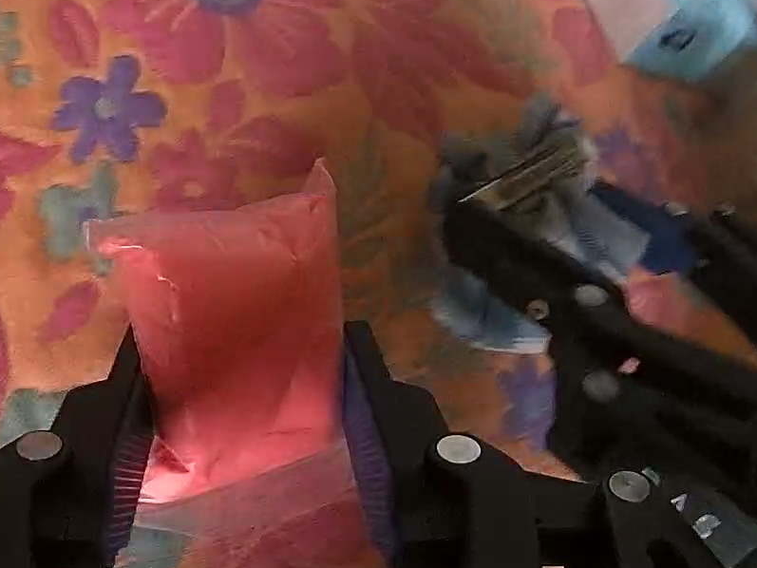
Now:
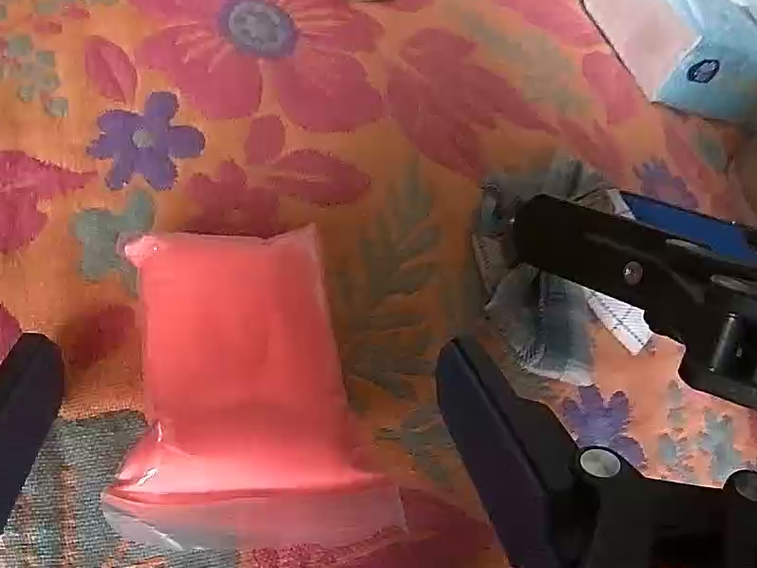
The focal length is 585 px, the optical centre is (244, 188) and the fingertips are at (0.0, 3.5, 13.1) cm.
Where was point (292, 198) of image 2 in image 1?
[250, 168]
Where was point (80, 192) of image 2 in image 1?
[45, 167]
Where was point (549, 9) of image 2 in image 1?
out of view
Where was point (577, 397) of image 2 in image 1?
[513, 367]
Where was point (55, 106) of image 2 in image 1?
[19, 75]
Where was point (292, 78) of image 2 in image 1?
[255, 37]
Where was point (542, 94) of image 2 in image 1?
[509, 53]
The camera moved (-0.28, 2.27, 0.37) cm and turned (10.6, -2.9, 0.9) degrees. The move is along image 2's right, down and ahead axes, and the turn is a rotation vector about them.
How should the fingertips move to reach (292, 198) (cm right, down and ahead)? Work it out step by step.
In image 1: (250, 168)
Lens distortion: small
With the camera's turn undone = (250, 168) rotated by (-10.6, 2.9, -0.9) degrees = (281, 277)
Disparity in y = 277 − 198 = 79 px
Pixels from centre = 277 − 188 = 89 px
Depth = (focal length × move down − pixels from centre × move ahead) ÷ disparity = (585 × 2.27 − 89 × 0.37) ÷ 79 = (1327.95 − 32.93) ÷ 79 = 1295.02 ÷ 79 = 16.4 cm
Right of the camera = (x − centre x) × depth ÷ focal length = (292 − 244) × 16.4 ÷ 585 = 1.3 cm
Down from the camera = (y − centre y) × depth ÷ focal length = (198 − 188) × 16.4 ÷ 585 = 0.3 cm
Offset = (right, down, depth) − fingertips = (1.3, 0.3, 16.4) − (0.0, 3.5, 13.1) = (1.3, -3.2, 3.3) cm
Between the fingers? no
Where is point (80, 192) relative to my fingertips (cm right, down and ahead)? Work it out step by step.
In image 1: (45, 167)
Lens distortion: small
With the camera's turn undone = (45, 167) rotated by (-10.6, 2.9, -0.9) degrees = (76, 278)
Disparity in y = 278 − 192 = 86 px
Pixels from centre = 278 − 188 = 90 px
Depth = (focal length × move down − pixels from centre × move ahead) ÷ disparity = (585 × 2.27 − 90 × 0.37) ÷ 86 = (1327.95 − 33.3) ÷ 86 = 1294.65 ÷ 86 = 15.1 cm
Right of the camera = (x − centre x) × depth ÷ focal length = (80 − 244) × 15.1 ÷ 585 = -4.2 cm
Down from the camera = (y − centre y) × depth ÷ focal length = (192 − 188) × 15.1 ÷ 585 = 0.1 cm
Offset = (right, down, depth) − fingertips = (-4.2, 0.1, 15.1) − (0.0, 3.5, 13.1) = (-4.2, -3.4, 2.0) cm
Between the fingers? no
